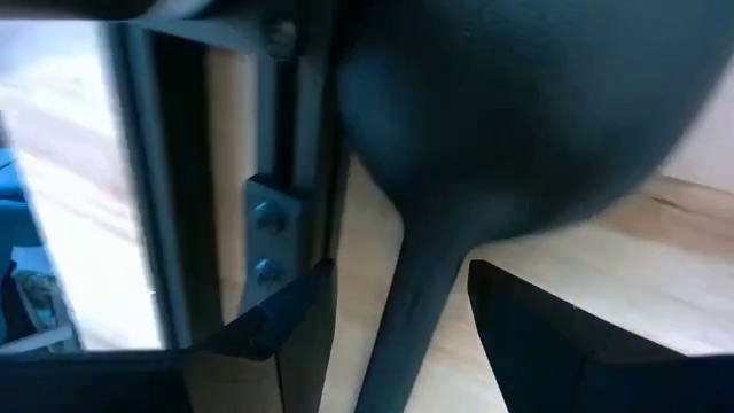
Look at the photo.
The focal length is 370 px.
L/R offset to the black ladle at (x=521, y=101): Right by 2.4 centimetres.
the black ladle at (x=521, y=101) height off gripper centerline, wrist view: Up by 5.0 centimetres.
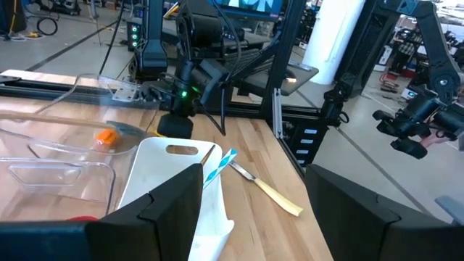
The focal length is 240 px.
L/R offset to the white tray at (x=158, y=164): Left by 14.7 centimetres.
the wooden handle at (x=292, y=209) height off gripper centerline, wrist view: Down by 21.8 centimetres.
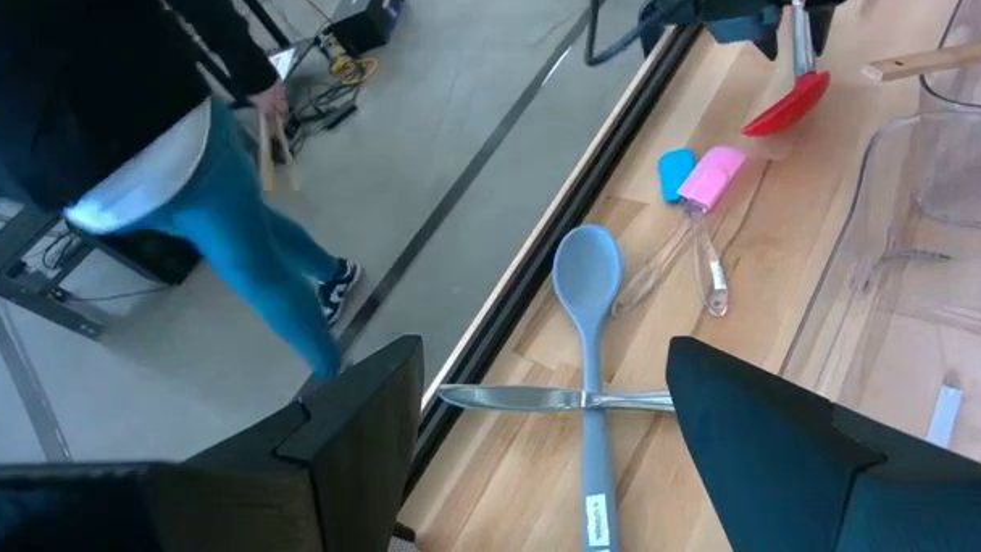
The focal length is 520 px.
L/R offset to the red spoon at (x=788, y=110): Right by 21.7 centimetres.
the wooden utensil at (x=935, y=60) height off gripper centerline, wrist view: Up by 6.5 centimetres.
